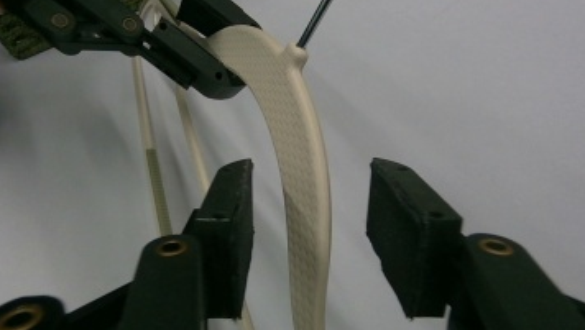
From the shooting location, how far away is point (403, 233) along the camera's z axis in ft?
0.268

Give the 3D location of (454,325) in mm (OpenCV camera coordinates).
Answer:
(33, 33, 74)

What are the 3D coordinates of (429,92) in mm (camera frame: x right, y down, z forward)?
(91, -48, 241)

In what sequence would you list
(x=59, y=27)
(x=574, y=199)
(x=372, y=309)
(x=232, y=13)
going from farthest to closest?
1. (x=574, y=199)
2. (x=372, y=309)
3. (x=232, y=13)
4. (x=59, y=27)

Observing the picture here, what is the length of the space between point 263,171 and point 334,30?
14.4 cm

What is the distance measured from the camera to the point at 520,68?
0.247m

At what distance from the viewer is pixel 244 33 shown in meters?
0.119

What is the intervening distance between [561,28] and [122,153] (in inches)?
12.81

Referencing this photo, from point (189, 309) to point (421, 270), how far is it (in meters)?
0.048

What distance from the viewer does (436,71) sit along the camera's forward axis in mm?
252

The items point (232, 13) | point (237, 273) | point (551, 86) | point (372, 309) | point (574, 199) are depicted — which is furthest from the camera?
point (551, 86)

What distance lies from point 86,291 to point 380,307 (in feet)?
0.481

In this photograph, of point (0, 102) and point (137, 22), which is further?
point (0, 102)

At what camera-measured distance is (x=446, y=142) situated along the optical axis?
21.6cm

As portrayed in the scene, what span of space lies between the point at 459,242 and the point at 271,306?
11.5 centimetres

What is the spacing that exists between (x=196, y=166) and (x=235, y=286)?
5.97 inches

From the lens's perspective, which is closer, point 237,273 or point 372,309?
point 237,273

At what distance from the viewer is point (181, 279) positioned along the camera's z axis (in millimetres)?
61

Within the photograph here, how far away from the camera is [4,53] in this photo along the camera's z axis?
12.16 inches

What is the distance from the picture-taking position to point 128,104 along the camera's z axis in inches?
10.14

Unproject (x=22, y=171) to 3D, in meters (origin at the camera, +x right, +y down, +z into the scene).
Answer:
(-0.178, 0.004, 0.228)

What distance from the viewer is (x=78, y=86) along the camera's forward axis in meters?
0.274

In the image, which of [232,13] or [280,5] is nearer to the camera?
[232,13]
